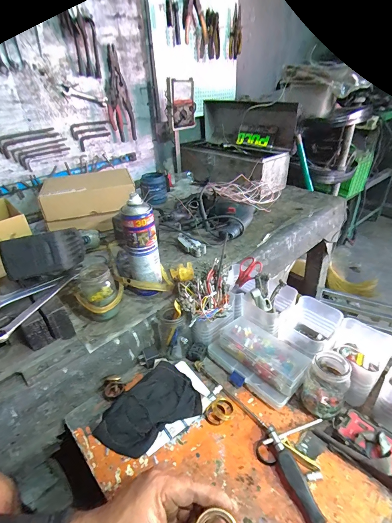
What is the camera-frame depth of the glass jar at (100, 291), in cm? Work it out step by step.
Opposite edges: (100, 262), (100, 318)
Actual span across the view ≈ 11.2 cm
Apparent span = 318 − 262 = 56 px
Focal length ≈ 280 px
Depth = focal length × actual span ÷ apparent span = 280 × 11.2 ÷ 56 = 56.0 cm
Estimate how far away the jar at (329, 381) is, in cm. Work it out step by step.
Opposite edges: (337, 353), (314, 416)
Actual span across the view ≈ 10.9 cm
Apparent span = √((337 − 314)² + (416 − 353)²) = 67 px
Depth = focal length × actual span ÷ apparent span = 280 × 10.9 ÷ 67 = 45.6 cm
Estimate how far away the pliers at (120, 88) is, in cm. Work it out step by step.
Opposite edges: (107, 48), (124, 139)
Actual span across the view ≈ 33.2 cm
Apparent span = √((124 − 107)² + (139 − 48)²) = 93 px
Depth = focal length × actual span ÷ apparent span = 280 × 33.2 ÷ 93 = 100.0 cm
